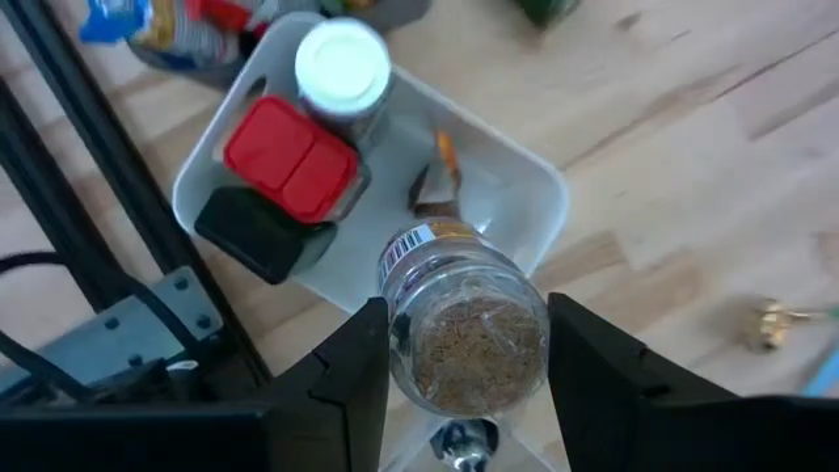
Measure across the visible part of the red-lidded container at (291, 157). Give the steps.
Physical size ≈ 6.7 cm
Opposite edges: (240, 124), (344, 197)
Apparent size = √((344 − 240)² + (197 − 124)²) = 127 px
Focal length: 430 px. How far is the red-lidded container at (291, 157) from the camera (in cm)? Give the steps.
Depth = focal length × physical size / apparent size = 430 × 6.7 / 127 = 22.7 cm
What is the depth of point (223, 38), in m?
0.238
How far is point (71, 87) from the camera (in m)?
0.295
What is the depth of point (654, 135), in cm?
32.3
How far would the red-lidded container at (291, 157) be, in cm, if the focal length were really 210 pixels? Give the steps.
Depth = focal length × physical size / apparent size = 210 × 6.7 / 127 = 11.1 cm
